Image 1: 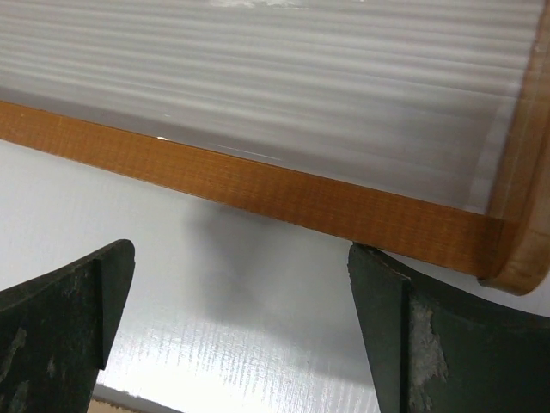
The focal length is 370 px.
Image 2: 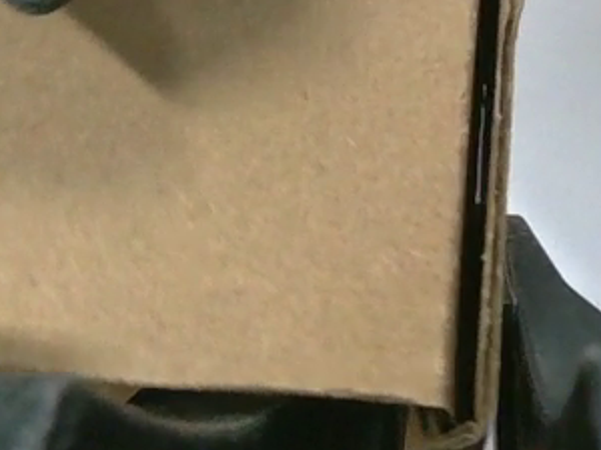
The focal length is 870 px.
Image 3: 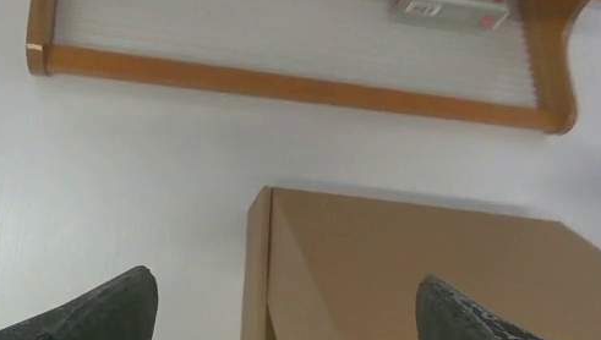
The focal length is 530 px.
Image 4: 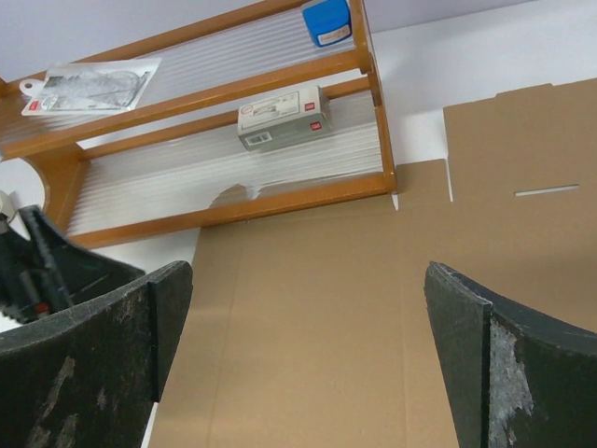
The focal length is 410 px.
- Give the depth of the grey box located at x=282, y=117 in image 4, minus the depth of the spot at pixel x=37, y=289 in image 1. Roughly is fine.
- 41 centimeters
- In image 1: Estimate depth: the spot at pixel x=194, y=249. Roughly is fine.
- about 17 centimeters
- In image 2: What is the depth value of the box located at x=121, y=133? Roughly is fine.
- about 7 centimeters
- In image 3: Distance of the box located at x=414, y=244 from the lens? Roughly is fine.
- about 35 centimeters
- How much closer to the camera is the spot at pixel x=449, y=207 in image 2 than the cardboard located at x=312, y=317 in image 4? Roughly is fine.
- 34 centimeters
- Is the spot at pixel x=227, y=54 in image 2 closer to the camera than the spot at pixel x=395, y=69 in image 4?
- yes
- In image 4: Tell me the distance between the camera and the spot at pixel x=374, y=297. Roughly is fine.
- about 40 centimeters
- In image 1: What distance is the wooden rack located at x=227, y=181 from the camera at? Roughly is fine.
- about 14 centimeters
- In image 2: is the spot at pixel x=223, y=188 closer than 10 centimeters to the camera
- yes
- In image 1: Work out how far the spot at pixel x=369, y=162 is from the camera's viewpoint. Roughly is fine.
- about 16 centimeters
